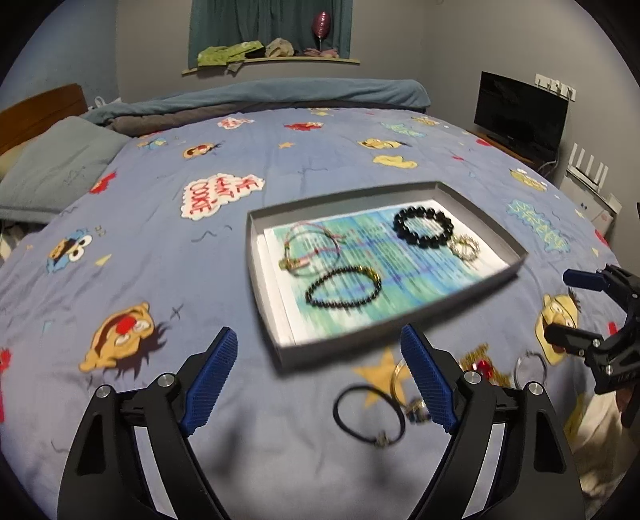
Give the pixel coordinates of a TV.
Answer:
(520,112)

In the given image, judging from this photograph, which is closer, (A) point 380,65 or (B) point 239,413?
(B) point 239,413

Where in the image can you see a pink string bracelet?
(296, 262)

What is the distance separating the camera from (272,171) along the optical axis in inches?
17.64

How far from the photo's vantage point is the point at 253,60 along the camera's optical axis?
151.4cm

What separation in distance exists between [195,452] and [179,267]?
20.6 centimetres

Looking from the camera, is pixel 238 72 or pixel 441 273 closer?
pixel 441 273

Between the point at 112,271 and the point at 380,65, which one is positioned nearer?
the point at 112,271

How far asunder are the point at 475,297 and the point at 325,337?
0.167 meters

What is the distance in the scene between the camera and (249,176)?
429 millimetres

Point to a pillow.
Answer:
(60,168)

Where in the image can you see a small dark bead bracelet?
[340,306]

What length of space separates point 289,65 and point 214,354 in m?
2.401

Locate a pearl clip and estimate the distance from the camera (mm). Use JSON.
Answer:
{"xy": [464, 248], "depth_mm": 274}

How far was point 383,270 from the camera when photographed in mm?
252

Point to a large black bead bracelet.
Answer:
(424, 240)

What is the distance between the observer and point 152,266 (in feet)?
0.853

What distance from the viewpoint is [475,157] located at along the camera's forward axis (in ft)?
1.881

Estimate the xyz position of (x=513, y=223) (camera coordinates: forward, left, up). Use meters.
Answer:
(0.325, -0.335, 0.071)

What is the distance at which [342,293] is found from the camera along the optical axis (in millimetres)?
231

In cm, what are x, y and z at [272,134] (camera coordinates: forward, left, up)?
(65.5, 14.3, 39.1)

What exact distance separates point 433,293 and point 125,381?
0.300 m

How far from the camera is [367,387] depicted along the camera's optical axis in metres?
0.169
